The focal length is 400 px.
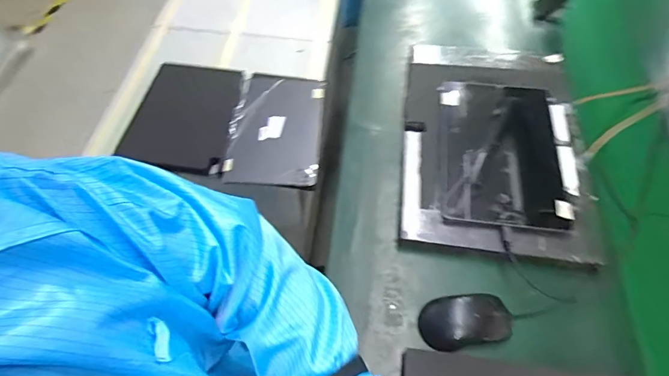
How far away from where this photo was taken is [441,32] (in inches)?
30.50

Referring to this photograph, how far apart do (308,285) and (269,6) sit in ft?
3.647

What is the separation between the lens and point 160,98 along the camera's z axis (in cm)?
81.9

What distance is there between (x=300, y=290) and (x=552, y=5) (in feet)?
2.460

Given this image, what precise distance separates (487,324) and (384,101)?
1.253 feet

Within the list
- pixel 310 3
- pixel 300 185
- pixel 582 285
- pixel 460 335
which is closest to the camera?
pixel 460 335

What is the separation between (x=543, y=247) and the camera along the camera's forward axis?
20.32 inches

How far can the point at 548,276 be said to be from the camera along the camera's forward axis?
1.709 ft

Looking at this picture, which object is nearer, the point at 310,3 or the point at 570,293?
the point at 570,293

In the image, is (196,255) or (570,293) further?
(570,293)

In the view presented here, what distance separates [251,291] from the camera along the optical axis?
361 millimetres

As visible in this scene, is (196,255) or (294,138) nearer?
(196,255)

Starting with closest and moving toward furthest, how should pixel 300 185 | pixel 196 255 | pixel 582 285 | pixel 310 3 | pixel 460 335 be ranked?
pixel 196 255
pixel 460 335
pixel 582 285
pixel 300 185
pixel 310 3

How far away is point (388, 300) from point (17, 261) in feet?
1.308

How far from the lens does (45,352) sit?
19.2 centimetres

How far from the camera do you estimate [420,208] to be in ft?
1.782

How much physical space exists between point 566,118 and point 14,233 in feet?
2.256

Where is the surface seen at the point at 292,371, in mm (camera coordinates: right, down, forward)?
(-37, 161, 347)

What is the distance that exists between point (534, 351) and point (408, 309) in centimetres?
15.6

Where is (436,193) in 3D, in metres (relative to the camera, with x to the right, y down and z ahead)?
(0.142, 0.008, 0.548)

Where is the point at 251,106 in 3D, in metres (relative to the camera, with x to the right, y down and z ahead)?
(-0.160, -0.158, 0.766)

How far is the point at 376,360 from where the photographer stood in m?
0.471

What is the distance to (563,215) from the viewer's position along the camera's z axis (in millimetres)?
522
